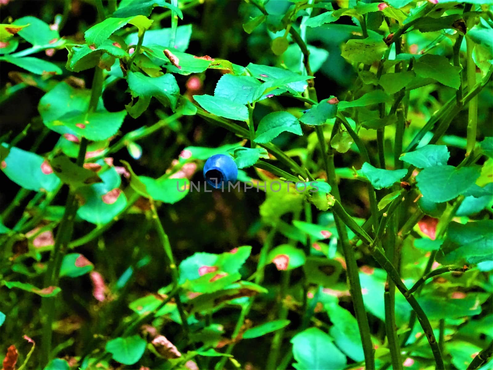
Under 30 cm from the camera, the green stem at pixel (170, 263)?
yes

Which is nearer to us in this shot, the spot at pixel (111, 182) or the blueberry at pixel (220, 170)?
the blueberry at pixel (220, 170)

Say the depth of the green leaf at pixel (88, 124). In centimetres, please. A rough figure will do.
about 18 cm

Can you estimate how far the green stem at pixel (170, 263) is from the green leaf at pixel (88, 124)? In centimetres, please. A rough figure will do.
about 4 cm

What is the distance between the camera and the spot at pixel (482, 50)? In centimetres, please. A rough figure will do.
about 15 cm

